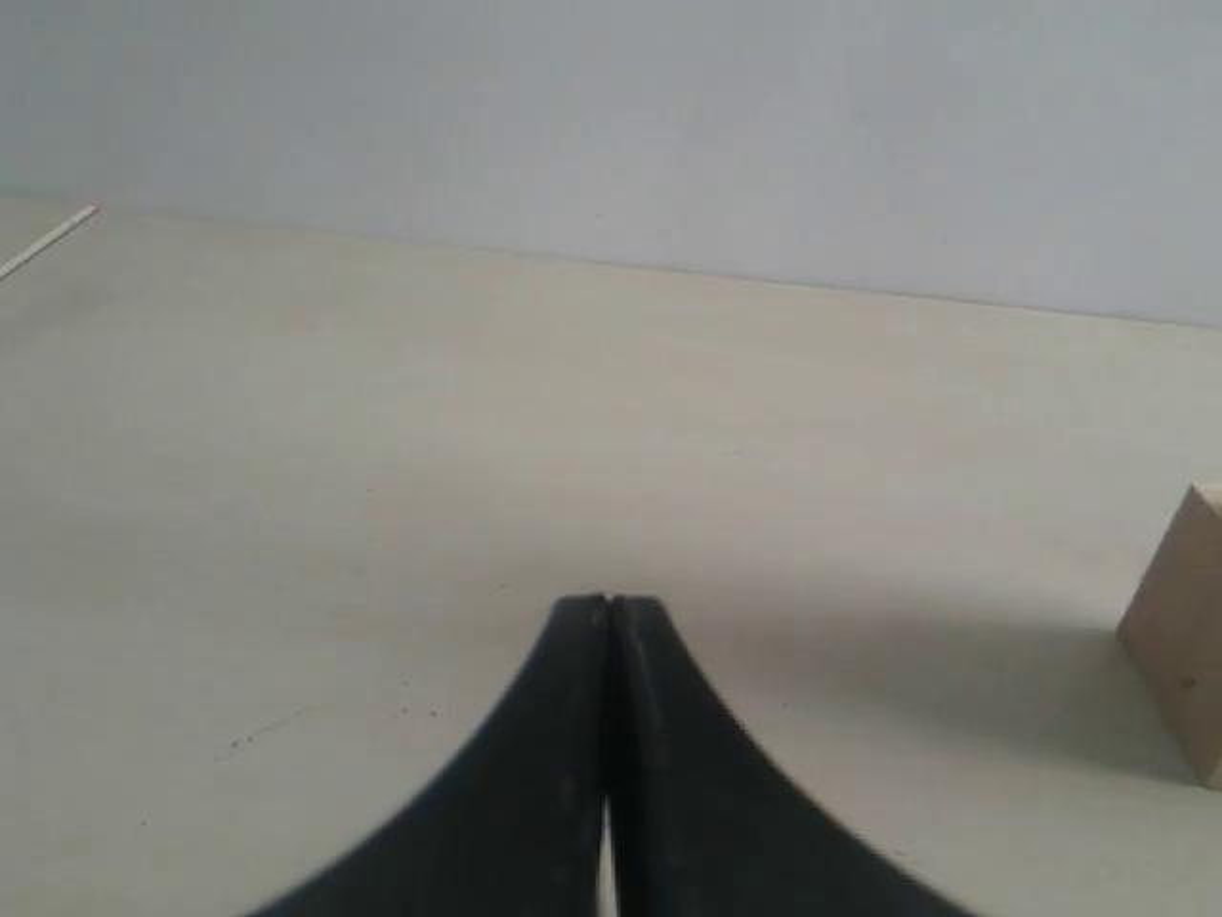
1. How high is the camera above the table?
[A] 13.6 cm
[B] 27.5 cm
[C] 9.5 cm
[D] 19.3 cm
[B] 27.5 cm
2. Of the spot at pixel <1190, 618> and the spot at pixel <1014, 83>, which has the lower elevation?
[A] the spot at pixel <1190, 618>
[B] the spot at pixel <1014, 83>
[A] the spot at pixel <1190, 618>
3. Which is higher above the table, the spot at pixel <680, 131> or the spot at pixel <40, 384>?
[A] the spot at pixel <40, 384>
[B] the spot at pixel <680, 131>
[B] the spot at pixel <680, 131>
